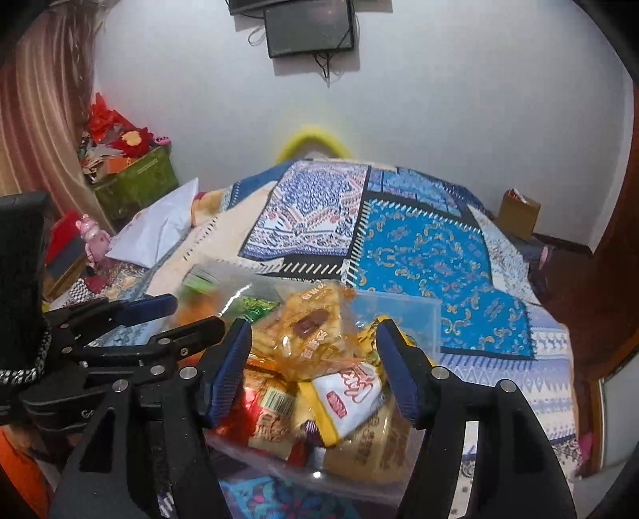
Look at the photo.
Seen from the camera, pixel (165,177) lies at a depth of 138 cm.
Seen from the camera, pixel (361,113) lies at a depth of 102 cm.
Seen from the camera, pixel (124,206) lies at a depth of 116 cm.
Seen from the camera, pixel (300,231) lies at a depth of 39 cm.
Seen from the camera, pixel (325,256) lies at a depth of 33 cm.
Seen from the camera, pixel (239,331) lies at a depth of 10 cm.
